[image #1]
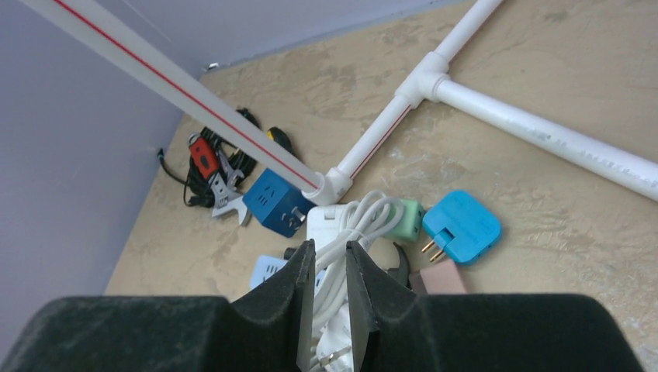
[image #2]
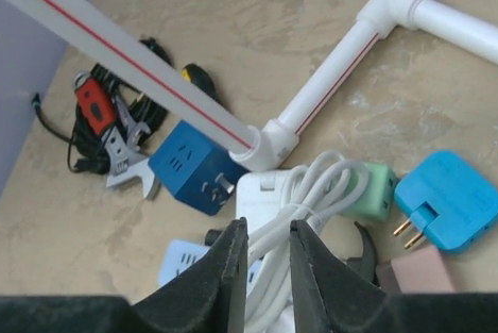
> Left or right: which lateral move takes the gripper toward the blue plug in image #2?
right
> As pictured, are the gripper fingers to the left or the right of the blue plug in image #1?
left
